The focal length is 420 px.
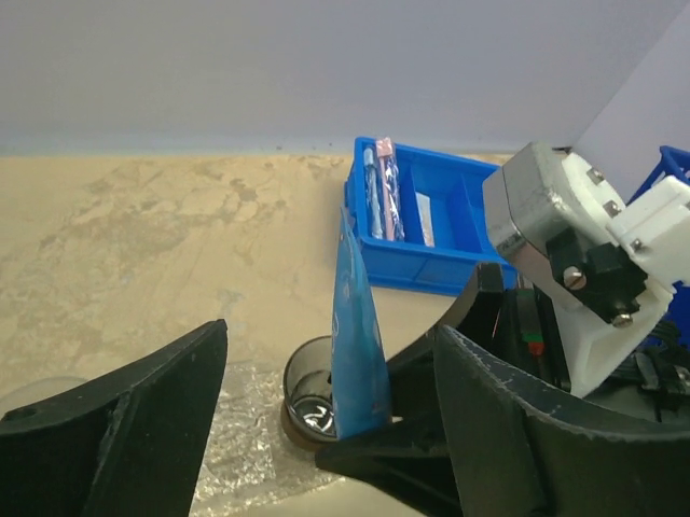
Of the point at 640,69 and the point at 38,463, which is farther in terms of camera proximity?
the point at 640,69

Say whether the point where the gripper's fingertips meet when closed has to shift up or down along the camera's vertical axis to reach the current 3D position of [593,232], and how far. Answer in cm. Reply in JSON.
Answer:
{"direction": "up", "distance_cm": 3.2}

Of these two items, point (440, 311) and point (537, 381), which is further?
point (440, 311)

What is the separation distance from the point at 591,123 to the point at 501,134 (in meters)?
0.231

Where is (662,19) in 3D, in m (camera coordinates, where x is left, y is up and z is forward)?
(-0.544, 0.424, 0.730)

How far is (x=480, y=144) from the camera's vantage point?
836mm

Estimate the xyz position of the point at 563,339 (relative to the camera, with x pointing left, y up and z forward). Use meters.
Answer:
(-0.073, -0.027, 0.145)

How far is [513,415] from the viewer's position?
0.076m

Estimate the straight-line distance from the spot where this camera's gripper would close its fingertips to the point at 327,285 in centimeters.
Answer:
37.5

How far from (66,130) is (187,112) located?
15.5 centimetres

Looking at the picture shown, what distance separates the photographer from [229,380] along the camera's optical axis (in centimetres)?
41.8

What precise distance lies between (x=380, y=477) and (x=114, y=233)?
0.432 meters

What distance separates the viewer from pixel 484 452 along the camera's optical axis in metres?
0.092

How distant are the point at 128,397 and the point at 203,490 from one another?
0.332 m

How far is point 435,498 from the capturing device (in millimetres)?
191

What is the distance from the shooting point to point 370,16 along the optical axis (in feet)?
1.847

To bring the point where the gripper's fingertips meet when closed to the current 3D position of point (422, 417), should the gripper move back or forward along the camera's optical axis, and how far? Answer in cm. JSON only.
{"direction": "forward", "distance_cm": 2.1}

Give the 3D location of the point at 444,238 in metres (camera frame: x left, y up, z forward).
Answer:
(-0.137, 0.034, 0.621)

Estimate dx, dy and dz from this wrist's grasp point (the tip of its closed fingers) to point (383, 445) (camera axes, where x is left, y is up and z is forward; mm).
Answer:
(-21, -53, 28)

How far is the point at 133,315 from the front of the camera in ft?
1.423

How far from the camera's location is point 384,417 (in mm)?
191

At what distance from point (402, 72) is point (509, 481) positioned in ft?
2.180

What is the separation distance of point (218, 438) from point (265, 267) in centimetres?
20.5

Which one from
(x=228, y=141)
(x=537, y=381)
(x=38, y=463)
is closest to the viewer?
(x=38, y=463)

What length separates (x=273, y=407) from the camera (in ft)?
1.355

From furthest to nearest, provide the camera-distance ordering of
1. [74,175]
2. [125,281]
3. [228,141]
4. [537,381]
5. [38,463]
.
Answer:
[228,141], [74,175], [125,281], [537,381], [38,463]

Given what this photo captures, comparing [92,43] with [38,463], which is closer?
[38,463]
